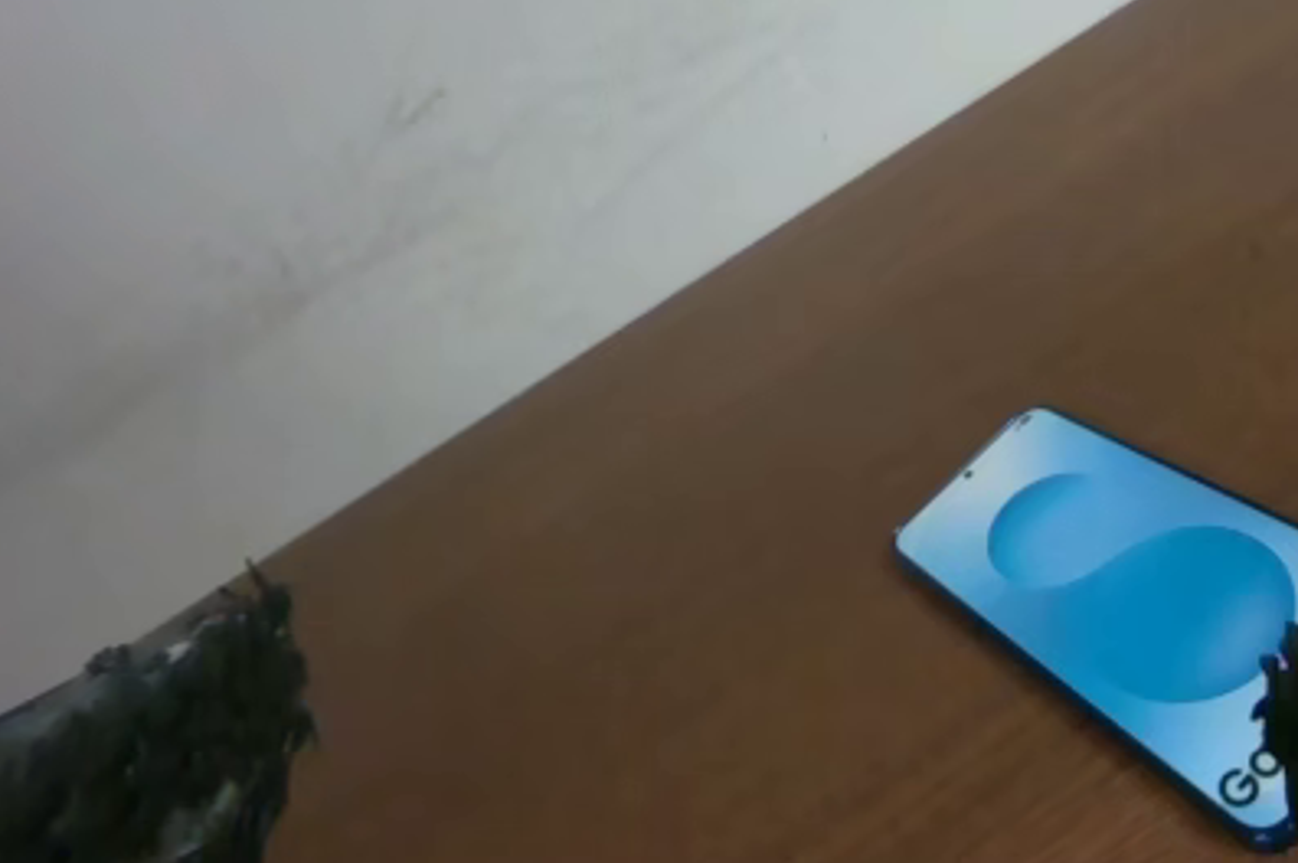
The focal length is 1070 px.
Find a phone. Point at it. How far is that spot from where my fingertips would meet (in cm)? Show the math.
Where the fingertips would meet: at (795, 672), depth ≈ 9.5 cm
Phone: at (1119, 567), depth ≈ 30.3 cm
Forward = object depth - fingertip depth = 30.3 - 9.5 = 20.8 cm
Right of the fingertips ≈ 9.1 cm
Down from the fingertips ≈ 4.4 cm
Distance = √(forward² + right² + down²) = √(20.8² + 9.1² + 4.4²) = 23.1 cm
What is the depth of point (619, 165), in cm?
60.2
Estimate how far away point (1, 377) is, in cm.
55.6
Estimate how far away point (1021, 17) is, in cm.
63.3
